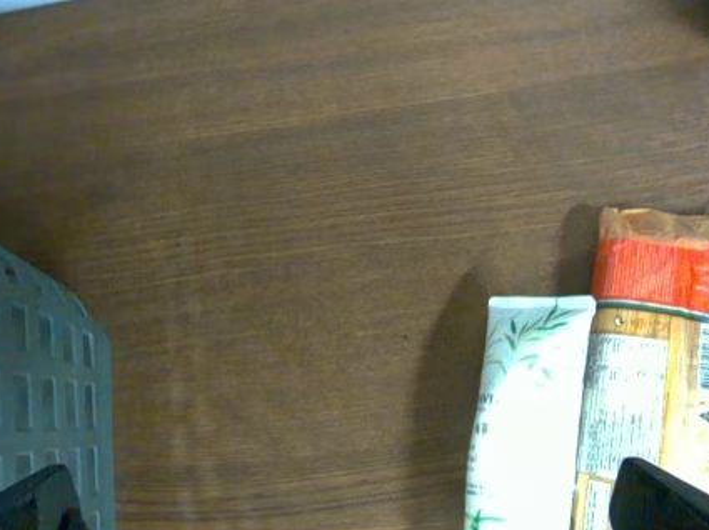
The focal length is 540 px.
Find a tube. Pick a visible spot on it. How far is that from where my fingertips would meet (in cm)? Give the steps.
Where the fingertips would meet: at (343, 493), depth ≈ 9.5 cm
Tube: at (522, 447), depth ≈ 29.6 cm
Forward = object depth - fingertip depth = 29.6 - 9.5 = 20.1 cm
Right of the fingertips ≈ 9.6 cm
Down from the fingertips ≈ 4.6 cm
Straight-line distance = √(forward² + right² + down²) = √(20.1² + 9.6² + 4.6²) = 22.7 cm
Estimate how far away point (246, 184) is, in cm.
39.7
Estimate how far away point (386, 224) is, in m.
0.378
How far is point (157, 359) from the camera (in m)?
0.375
